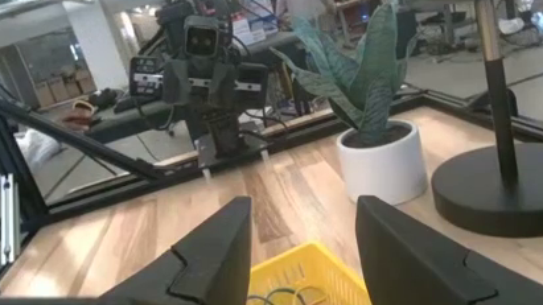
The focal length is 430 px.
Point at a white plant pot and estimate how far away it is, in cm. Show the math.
Pixel: (385, 173)
Endpoints: (343, 172), (422, 158)
Size in pixels = sqrt((422 - 343)^2 + (172 - 158)^2) = 80 px
Physical size: about 9.1 cm
Distance from the camera = focal length * physical size / size in pixels = 430 * 9.1 / 80 = 48.9 cm
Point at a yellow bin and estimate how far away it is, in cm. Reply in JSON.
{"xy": [308, 267], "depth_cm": 35.6}
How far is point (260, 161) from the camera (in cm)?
75.3
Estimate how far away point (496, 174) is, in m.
0.436
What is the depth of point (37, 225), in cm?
74.4
